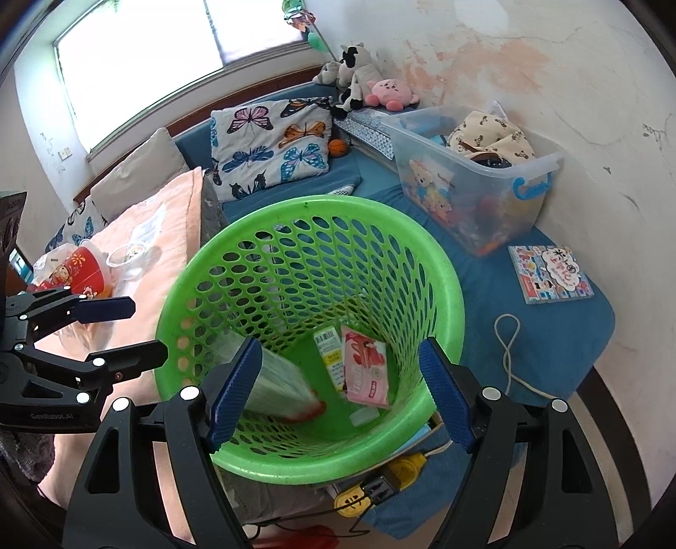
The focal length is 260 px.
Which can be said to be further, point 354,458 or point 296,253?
point 296,253

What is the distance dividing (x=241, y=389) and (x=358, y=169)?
100.5cm

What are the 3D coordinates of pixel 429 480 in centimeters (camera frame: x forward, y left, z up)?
(28.7, -13.7, -32.0)

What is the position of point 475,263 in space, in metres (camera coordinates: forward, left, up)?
(0.547, -0.314, 0.020)

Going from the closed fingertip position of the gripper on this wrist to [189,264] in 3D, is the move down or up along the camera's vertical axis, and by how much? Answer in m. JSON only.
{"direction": "up", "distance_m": 0.045}

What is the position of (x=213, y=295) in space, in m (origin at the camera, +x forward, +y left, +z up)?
(0.268, 0.143, -0.027)

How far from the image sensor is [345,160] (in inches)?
41.79

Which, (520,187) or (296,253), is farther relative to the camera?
(520,187)

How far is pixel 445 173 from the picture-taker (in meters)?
0.51

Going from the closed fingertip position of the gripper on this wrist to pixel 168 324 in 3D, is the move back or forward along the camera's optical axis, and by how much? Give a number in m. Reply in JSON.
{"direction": "forward", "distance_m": 0.075}

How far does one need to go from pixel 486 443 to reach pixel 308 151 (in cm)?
113.7

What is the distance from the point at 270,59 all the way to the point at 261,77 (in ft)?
0.51

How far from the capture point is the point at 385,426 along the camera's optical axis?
0.450ft

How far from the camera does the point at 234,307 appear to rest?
11.83 inches

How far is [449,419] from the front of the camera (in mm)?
76

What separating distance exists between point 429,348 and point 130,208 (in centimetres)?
73.1

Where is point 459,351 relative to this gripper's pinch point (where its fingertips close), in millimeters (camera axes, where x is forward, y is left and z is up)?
(20, -75, -15)

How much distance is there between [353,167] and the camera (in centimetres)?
99.8

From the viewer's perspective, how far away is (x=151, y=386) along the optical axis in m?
0.16

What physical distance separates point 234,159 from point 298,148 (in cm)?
30.9

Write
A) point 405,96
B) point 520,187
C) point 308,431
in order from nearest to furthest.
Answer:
point 308,431 → point 520,187 → point 405,96

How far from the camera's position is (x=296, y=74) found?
1.22 m

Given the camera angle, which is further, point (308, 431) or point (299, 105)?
point (299, 105)

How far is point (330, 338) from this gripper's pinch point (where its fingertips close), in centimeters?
25.5

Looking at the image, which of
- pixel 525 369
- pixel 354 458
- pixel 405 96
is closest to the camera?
pixel 354 458

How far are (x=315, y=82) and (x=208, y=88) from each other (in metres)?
0.95

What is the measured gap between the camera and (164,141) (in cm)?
92.2
